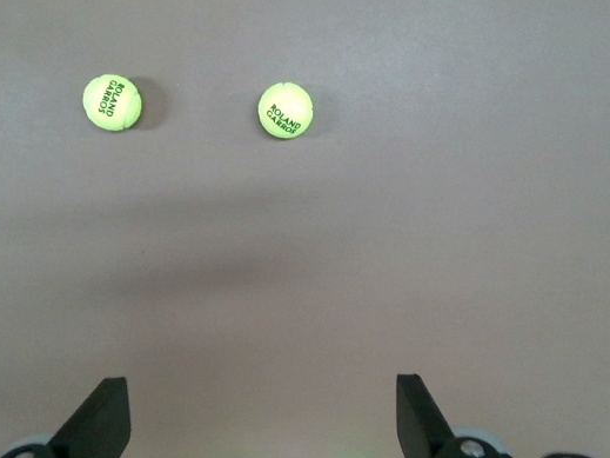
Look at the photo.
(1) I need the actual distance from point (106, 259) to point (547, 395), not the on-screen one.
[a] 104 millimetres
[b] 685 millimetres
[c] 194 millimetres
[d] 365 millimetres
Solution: [b]
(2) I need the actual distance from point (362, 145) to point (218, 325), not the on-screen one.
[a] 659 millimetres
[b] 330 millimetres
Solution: [b]
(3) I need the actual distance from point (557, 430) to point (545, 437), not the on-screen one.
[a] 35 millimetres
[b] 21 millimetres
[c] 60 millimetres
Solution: [b]
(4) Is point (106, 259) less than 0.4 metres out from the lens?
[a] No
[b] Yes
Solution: [a]
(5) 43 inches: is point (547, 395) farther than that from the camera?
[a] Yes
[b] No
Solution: [b]
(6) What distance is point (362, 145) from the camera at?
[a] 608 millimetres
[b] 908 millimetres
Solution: [a]
